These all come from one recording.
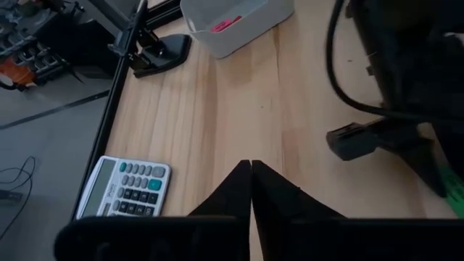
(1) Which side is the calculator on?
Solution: Left.
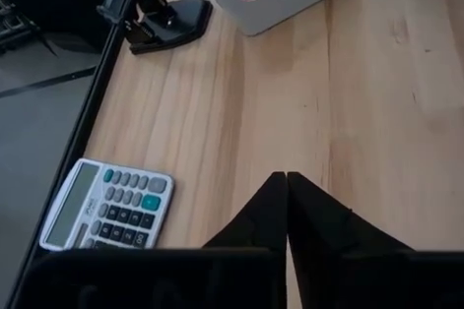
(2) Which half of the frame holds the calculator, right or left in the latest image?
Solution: Left.
